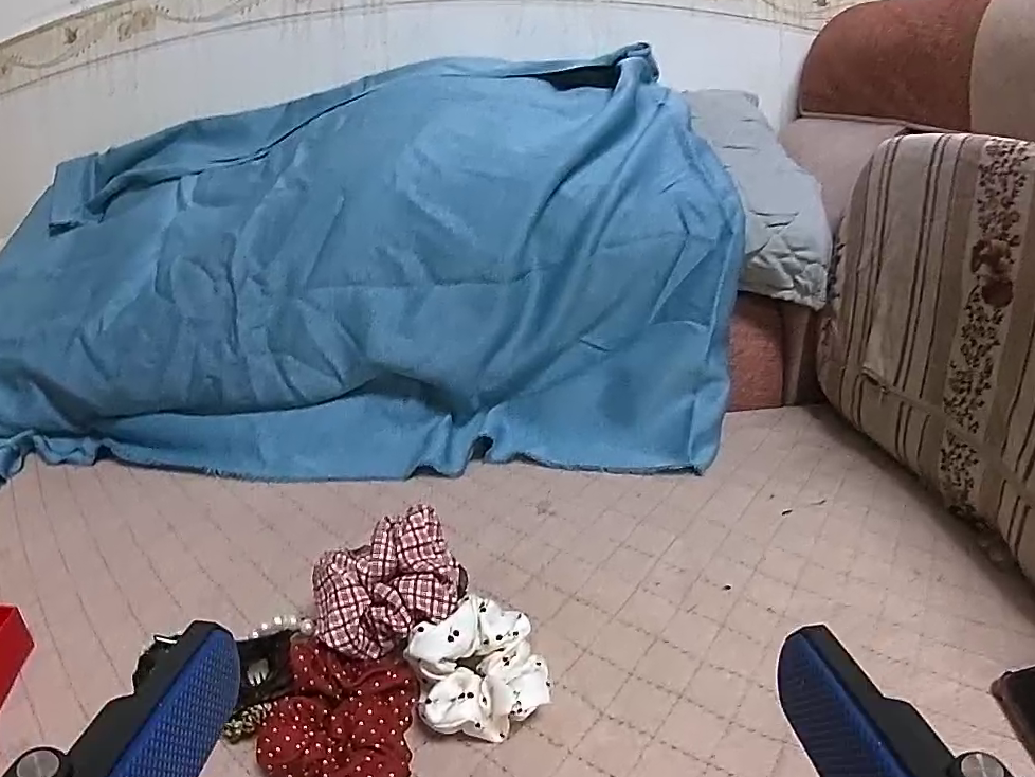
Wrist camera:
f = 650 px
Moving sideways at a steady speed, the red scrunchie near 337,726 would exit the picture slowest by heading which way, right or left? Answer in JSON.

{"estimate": "right"}

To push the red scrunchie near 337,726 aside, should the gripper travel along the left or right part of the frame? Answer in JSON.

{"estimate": "left"}

